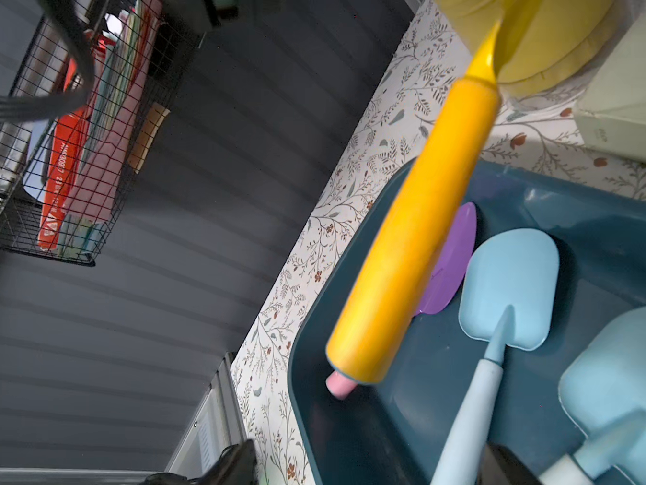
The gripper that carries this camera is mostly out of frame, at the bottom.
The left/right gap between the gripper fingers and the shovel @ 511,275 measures 10 cm right.
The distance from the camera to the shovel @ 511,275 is 24 cm.
